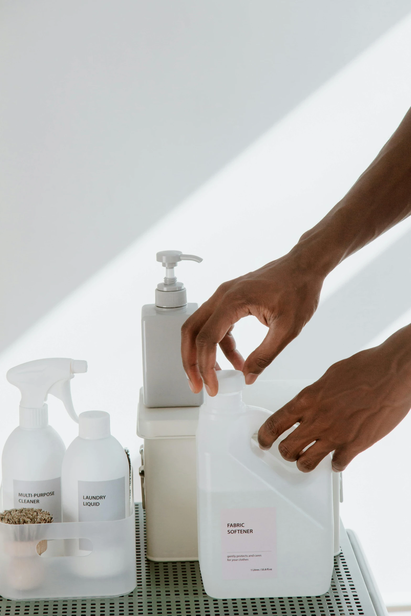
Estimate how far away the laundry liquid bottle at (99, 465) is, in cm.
147.0
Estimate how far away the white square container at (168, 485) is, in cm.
154.1
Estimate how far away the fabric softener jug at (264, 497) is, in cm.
145.4
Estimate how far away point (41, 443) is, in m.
1.495
